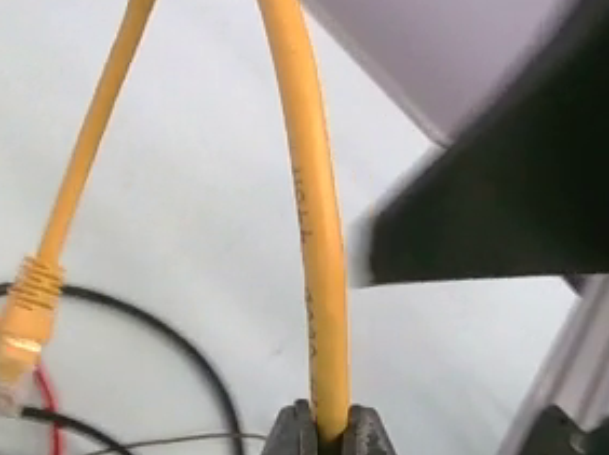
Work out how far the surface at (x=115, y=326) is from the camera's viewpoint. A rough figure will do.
18 inches

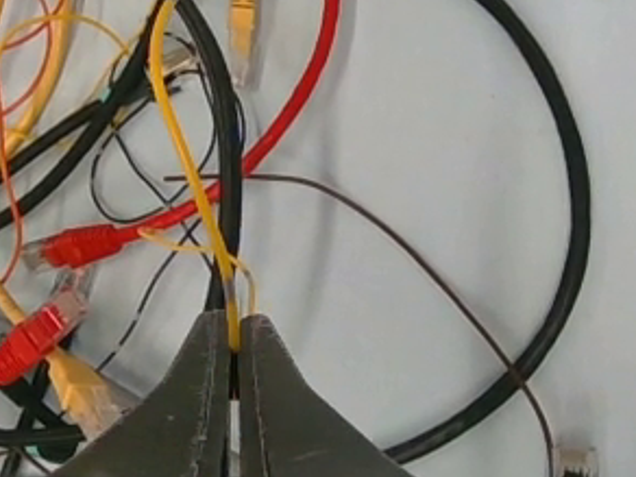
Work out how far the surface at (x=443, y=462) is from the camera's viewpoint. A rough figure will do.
11 inches

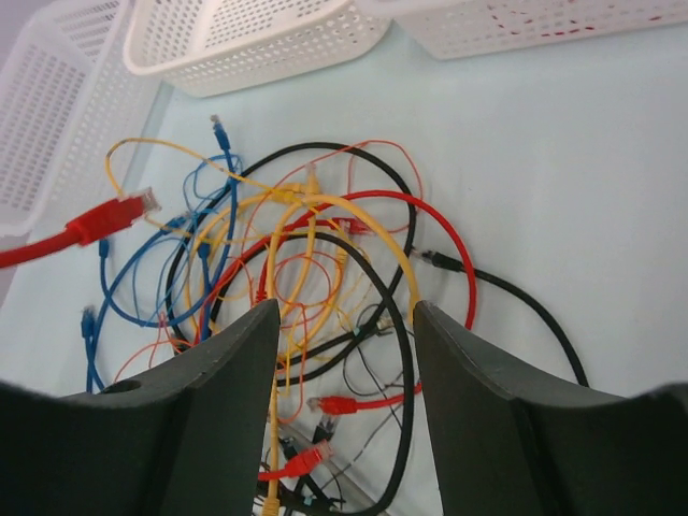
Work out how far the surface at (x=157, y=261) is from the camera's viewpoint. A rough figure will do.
20 inches

